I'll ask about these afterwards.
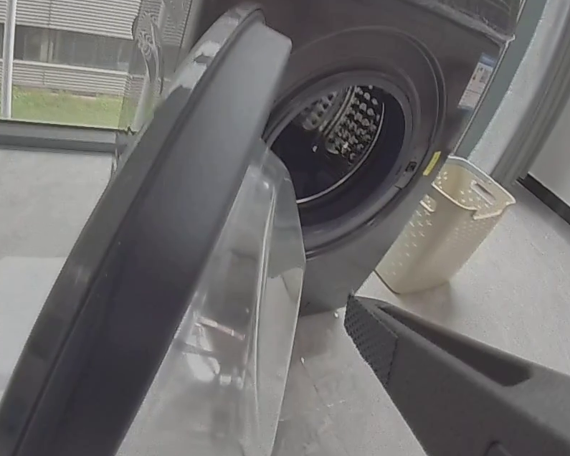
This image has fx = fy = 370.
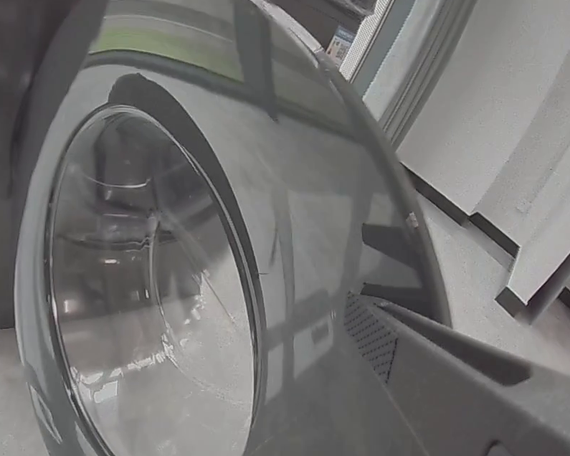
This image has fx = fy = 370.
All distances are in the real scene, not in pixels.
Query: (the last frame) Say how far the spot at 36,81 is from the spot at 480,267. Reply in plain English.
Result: ~239.2 cm
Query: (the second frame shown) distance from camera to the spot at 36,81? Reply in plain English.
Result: Somewhere near 28.6 cm.
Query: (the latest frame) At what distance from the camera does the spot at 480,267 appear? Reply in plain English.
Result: 220.4 cm from the camera.
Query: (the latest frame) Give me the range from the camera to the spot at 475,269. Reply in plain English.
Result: Maybe 215.8 cm.
